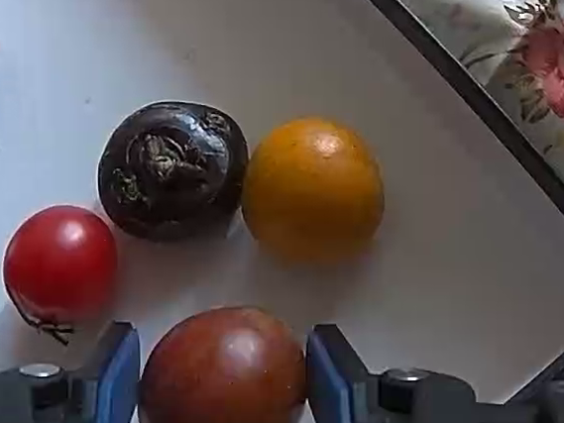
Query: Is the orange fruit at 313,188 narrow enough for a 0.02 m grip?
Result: nope
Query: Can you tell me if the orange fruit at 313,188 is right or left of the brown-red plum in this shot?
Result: right
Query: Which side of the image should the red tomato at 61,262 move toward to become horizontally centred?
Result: right
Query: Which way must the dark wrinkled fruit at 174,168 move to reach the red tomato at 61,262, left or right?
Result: left
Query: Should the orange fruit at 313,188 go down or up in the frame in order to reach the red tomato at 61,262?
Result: down
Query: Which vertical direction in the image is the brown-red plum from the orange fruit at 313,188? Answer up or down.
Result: down
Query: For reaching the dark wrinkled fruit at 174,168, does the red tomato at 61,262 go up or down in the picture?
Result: up
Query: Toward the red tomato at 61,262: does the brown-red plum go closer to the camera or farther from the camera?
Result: farther
